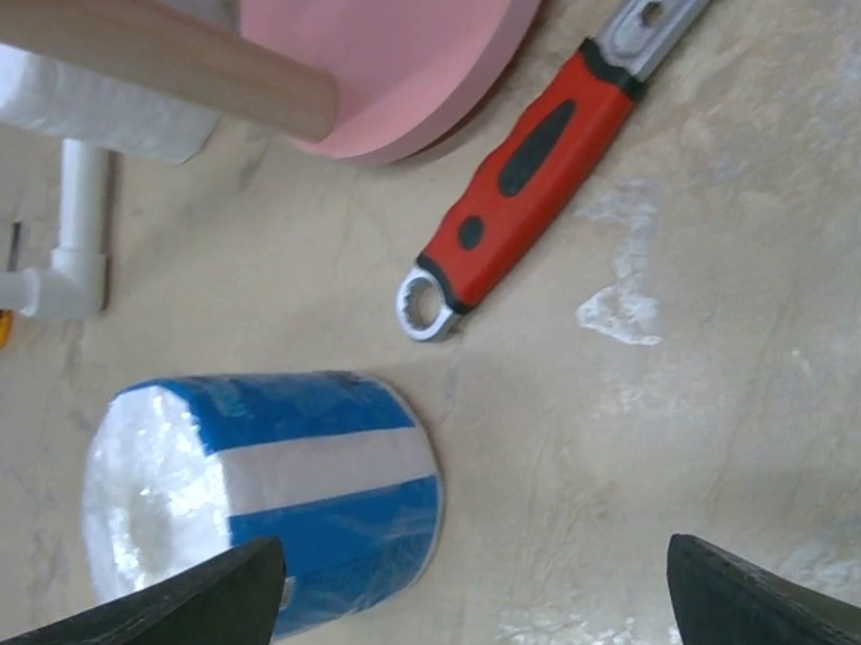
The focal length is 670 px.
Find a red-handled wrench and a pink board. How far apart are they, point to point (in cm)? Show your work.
Red-handled wrench: at (524, 183), depth ≈ 24.3 cm
Pink board: at (417, 54), depth ≈ 25.6 cm
Gap in the image plane ≈ 6.8 cm
Depth gap = 25.6 - 24.3 = 1.3 cm
Straight-line distance = sqrt(gap in the image plane^2 + depth gap^2) = sqrt(6.8^2 + 1.3^2) = 6.9 cm
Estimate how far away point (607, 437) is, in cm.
24.1
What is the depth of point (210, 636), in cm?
10.5
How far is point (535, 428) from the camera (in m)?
0.260
